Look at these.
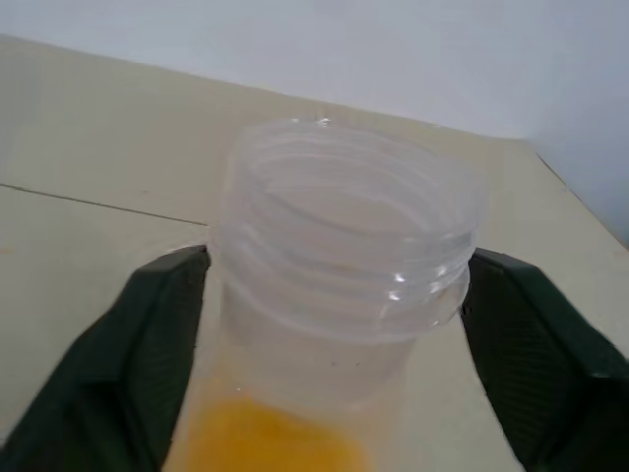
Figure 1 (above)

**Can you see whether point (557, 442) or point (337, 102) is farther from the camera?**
Point (337, 102).

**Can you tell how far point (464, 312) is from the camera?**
0.087 m.

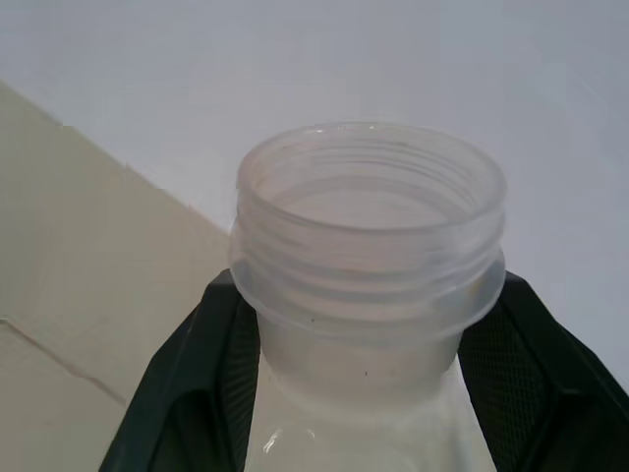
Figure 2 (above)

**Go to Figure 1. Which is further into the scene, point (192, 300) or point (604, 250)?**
Point (604, 250).

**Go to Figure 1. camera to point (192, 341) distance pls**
0.085 m.

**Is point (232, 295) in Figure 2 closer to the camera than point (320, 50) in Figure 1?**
Yes.

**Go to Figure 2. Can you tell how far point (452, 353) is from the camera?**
0.080 m.

